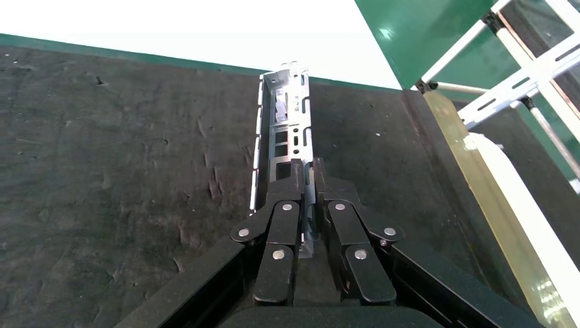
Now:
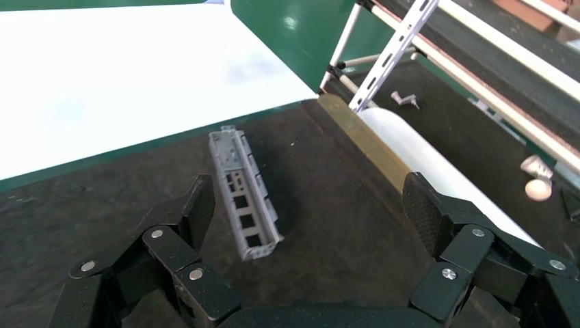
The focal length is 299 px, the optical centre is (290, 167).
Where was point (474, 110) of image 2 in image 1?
[566, 188]
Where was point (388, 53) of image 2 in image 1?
[528, 74]
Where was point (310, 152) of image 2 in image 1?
[397, 152]
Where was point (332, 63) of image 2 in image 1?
[424, 79]
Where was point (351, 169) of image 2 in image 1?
[444, 195]
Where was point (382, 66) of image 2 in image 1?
[511, 88]
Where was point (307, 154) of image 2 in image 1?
[393, 153]
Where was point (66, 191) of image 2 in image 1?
[77, 76]
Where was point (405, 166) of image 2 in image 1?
[517, 222]
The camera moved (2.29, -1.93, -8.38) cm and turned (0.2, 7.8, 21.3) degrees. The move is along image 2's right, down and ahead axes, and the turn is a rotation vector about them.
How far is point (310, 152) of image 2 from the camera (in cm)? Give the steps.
Match in image 1: (397, 152)
Lens distortion: small
With the camera's turn undone = (397, 152) rotated by (-0.2, -7.8, -21.3) degrees = (342, 124)
Disparity in x = 342 - 310 = 32 px
Pixels from centre = 342 - 290 = 52 px
Depth = (focal length * move right - pixels from centre * move ahead) / disparity = (299 * 2.29 - 52 * (-8.38)) / 32 = (684.71 - (-435.76)) / 32 = 1120.47 / 32 = 35.0 cm
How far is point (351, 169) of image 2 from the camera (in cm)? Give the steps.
Match in image 1: (444, 195)
Lens distortion: small
With the camera's turn undone = (444, 195) rotated by (-0.2, -7.8, -21.3) degrees = (396, 147)
Disparity in x = 396 - 351 = 45 px
Pixels from centre = 396 - 290 = 106 px
Depth = (focal length * move right - pixels from centre * move ahead) / disparity = (299 * 2.29 - 106 * (-8.38)) / 45 = (684.71 - (-888.28)) / 45 = 1572.99 / 45 = 35.0 cm
